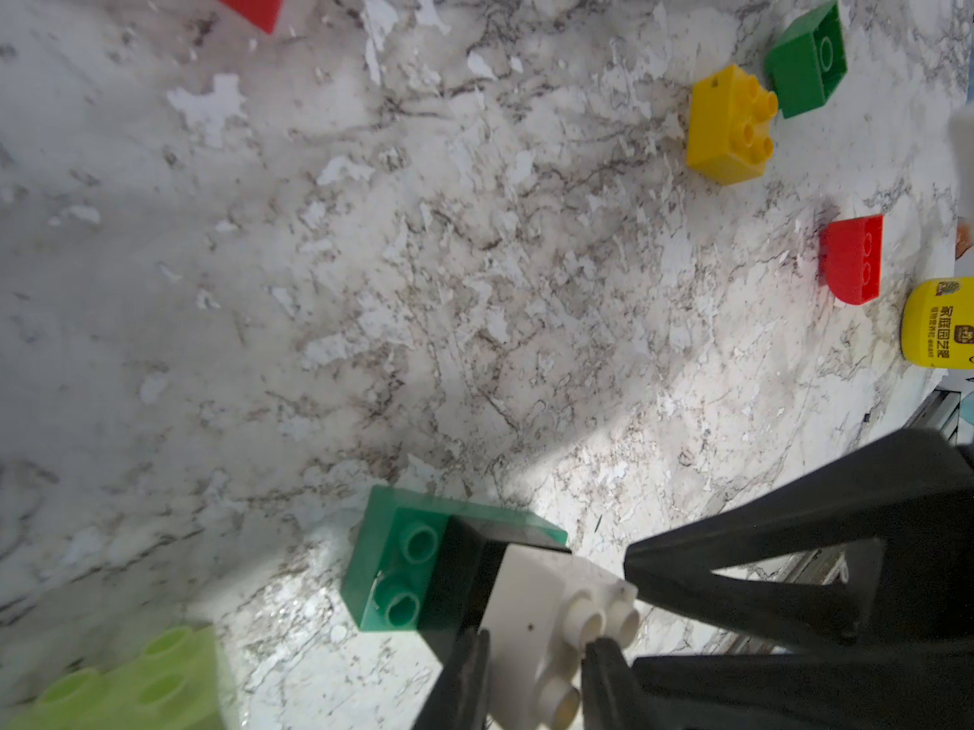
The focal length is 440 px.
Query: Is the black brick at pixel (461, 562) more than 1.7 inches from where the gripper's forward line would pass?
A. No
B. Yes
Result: A
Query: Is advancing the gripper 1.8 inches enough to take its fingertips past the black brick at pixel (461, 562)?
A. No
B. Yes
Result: B
